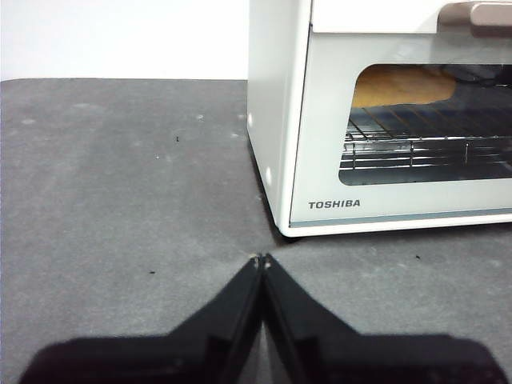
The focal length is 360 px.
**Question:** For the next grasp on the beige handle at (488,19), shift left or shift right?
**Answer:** Right.

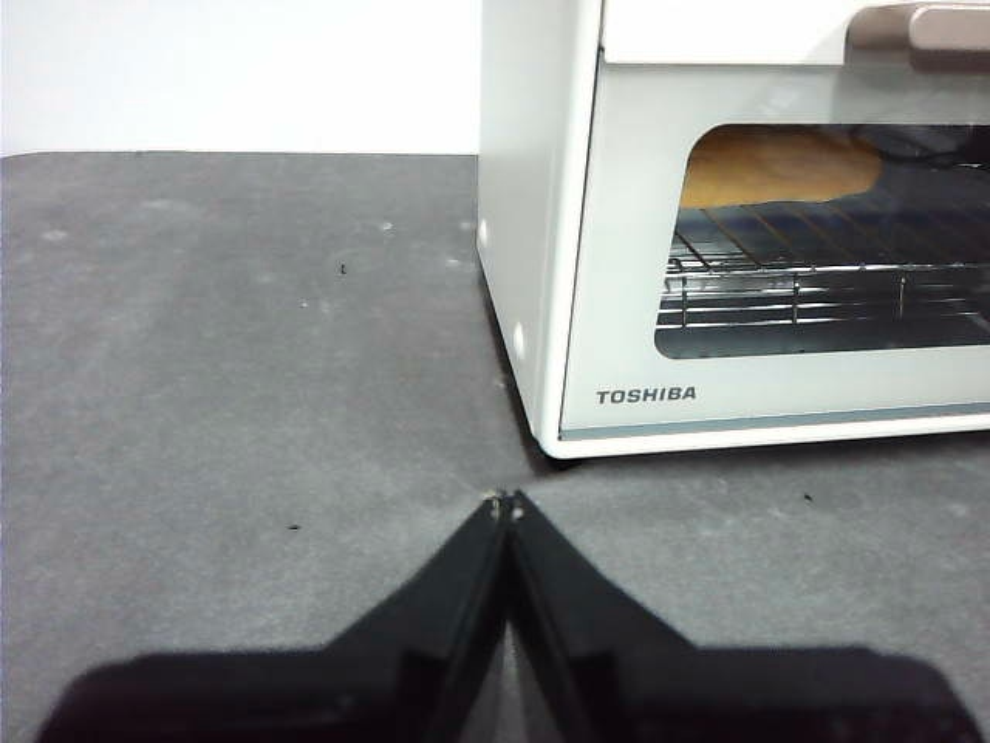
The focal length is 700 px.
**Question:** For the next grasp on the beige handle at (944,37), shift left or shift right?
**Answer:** Right.

